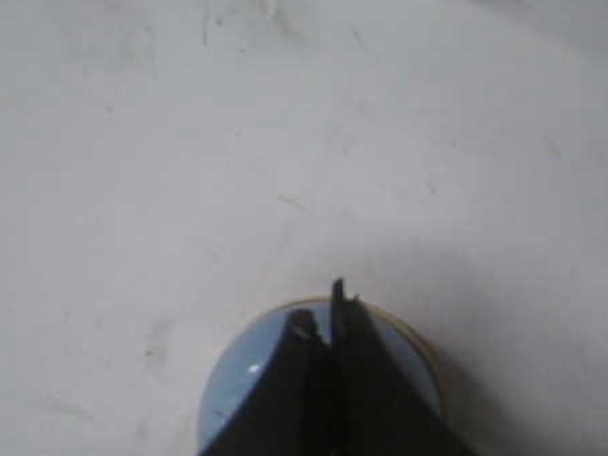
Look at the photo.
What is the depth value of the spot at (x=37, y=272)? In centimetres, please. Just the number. 20.2
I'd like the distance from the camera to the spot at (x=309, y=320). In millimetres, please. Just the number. 106
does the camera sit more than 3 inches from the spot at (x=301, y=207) Yes
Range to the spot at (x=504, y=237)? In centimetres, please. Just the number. 18.5
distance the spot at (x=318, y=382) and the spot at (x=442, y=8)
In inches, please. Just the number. 5.6
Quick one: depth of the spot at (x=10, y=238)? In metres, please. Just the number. 0.205
